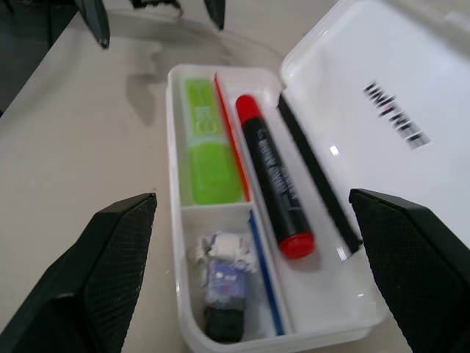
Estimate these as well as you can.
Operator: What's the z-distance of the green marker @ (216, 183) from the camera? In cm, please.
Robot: Approximately 16.2 centimeters
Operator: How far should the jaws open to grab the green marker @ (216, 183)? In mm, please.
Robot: Approximately 24 millimeters
